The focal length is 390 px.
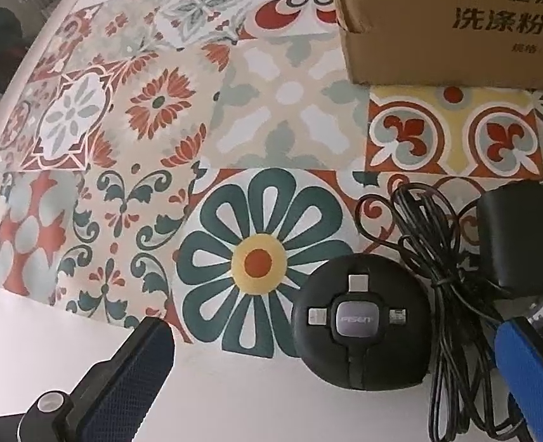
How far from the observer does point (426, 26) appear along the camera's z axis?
0.477ft

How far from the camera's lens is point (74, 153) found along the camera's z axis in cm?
25.7

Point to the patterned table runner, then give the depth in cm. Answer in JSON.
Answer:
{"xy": [136, 108], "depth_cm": 25.1}

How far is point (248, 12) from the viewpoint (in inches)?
10.05

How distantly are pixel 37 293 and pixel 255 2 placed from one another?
0.255 meters

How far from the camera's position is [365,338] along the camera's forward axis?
13.3 cm

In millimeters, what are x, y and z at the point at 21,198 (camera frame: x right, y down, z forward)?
(-198, -16, 261)

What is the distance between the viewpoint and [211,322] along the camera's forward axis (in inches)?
7.17

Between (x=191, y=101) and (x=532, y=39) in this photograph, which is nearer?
(x=532, y=39)

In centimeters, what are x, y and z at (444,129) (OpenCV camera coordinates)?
(8.7, -4.7, 18.0)

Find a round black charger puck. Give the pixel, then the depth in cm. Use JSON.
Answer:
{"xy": [362, 329], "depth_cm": 13.5}

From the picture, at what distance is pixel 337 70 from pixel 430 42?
6.7 cm

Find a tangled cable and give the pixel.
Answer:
(443, 292)

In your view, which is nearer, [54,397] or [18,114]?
[54,397]

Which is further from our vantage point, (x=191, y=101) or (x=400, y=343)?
(x=191, y=101)

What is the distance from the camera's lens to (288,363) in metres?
0.165

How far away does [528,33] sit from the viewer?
13.1 cm

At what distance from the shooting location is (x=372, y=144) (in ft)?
0.620

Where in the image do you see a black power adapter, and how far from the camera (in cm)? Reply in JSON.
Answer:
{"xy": [539, 241], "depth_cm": 12.3}

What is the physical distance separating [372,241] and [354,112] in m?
0.072

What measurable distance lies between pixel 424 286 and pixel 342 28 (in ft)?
0.389
